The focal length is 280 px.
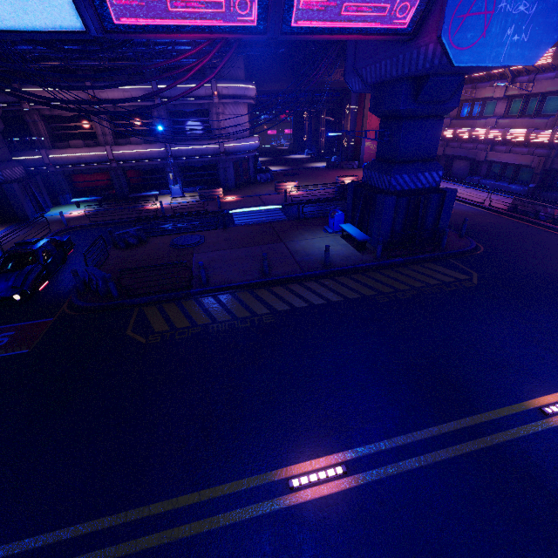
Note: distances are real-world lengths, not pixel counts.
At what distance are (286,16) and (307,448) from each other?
1169cm

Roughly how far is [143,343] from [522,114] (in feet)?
98.4

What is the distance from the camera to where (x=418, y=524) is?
4914 mm

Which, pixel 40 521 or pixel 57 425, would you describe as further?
pixel 57 425

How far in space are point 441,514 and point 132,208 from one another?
2646 cm

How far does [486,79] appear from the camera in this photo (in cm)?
2333

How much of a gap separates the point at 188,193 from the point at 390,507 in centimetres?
2891

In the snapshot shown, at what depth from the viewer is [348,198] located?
55.4ft

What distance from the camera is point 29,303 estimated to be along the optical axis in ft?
38.5

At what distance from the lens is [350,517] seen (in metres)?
5.04

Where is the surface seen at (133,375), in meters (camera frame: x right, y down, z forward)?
(-4.23, 2.81, 8.12)

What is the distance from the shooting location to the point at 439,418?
21.6ft

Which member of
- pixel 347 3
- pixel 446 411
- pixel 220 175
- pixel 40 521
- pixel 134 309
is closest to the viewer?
pixel 40 521

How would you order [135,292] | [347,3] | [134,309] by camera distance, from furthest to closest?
[135,292] → [134,309] → [347,3]

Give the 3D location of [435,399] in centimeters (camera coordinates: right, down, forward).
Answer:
(394, 304, 703)

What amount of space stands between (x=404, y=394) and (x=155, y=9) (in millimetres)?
12173

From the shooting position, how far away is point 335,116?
42.0 m

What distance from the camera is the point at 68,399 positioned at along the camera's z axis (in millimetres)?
7488

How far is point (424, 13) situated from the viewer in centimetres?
880

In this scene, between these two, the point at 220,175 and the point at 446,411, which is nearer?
the point at 446,411

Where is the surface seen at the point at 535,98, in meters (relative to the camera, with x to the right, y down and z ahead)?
(18.90, -13.31, 20.53)

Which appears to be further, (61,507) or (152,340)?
(152,340)

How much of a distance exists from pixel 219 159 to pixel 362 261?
65.6 ft
